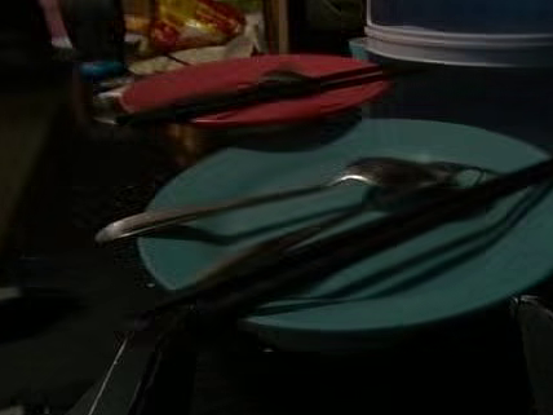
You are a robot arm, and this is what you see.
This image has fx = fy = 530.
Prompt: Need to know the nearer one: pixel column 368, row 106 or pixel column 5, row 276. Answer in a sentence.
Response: Pretty sure it's pixel column 5, row 276.

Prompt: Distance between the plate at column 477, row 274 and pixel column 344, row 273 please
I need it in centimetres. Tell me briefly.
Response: roughly 5.4 cm

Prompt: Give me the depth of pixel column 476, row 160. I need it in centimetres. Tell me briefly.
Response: Looks like 30.5 cm.

